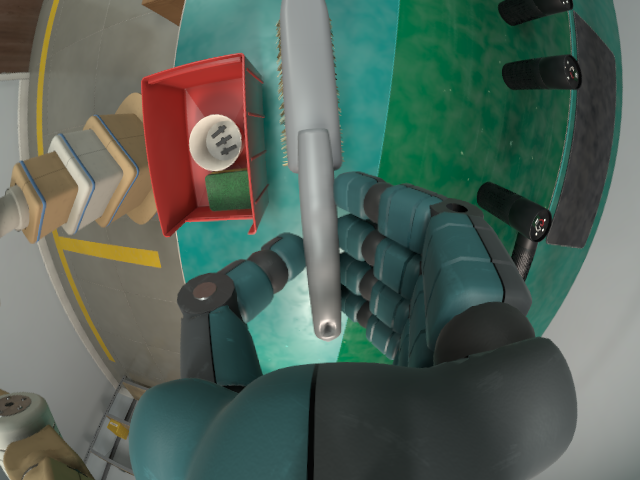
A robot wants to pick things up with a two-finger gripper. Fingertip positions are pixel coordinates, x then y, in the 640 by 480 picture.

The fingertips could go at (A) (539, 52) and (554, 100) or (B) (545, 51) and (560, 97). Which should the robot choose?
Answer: B

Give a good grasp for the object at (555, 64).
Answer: [[548, 49], [559, 95]]

